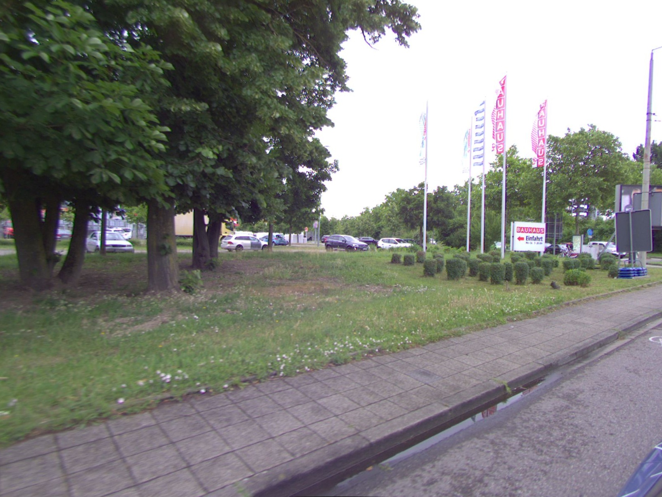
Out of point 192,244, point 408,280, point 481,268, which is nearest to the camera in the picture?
point 408,280

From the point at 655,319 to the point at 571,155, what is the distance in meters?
36.6

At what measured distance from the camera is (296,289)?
431 inches

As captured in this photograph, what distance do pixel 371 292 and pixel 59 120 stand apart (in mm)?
7353

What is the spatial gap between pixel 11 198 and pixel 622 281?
16.5m

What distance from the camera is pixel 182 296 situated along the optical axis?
8648mm

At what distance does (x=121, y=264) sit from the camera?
53.0 ft

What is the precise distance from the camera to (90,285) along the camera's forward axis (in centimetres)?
1057

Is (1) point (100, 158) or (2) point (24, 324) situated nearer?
(1) point (100, 158)

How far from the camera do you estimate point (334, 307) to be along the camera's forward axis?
25.7ft

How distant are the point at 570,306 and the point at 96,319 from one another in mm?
9047

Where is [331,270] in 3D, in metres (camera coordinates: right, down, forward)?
(0.01, 0.82, 16.01)

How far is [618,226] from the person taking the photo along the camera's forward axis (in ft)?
54.4

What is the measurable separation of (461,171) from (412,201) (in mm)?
7558

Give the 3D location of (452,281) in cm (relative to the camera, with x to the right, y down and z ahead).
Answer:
(402, 106, 1352)

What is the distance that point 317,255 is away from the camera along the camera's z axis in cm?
2159

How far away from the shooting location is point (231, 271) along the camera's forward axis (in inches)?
604

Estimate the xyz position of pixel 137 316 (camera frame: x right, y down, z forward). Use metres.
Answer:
(-3.23, 1.09, 6.94)

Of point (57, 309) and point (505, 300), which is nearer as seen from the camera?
point (57, 309)

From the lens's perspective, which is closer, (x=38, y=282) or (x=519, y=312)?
(x=519, y=312)

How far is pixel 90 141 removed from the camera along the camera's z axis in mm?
5644

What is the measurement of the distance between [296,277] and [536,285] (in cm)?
763

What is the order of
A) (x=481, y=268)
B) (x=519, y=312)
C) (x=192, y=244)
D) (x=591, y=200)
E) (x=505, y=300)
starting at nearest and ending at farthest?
(x=519, y=312), (x=505, y=300), (x=481, y=268), (x=192, y=244), (x=591, y=200)
